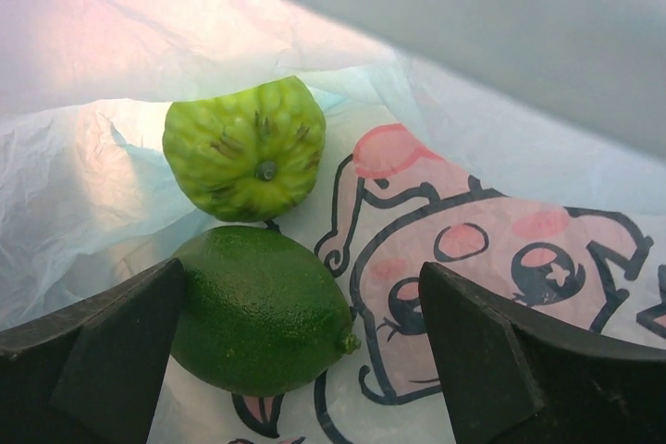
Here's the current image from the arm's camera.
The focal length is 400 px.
Q: What's the horizontal direction, as seen in this image, that the glossy green fruit located at column 242, row 138 should be moved to line up with the gripper?
[A] right
[B] left
A: A
Q: To get the glossy green fruit located at column 242, row 138 over to the plastic bag located at column 398, row 194, would it have to go right or left in the image?
[A] left
[B] right
A: B
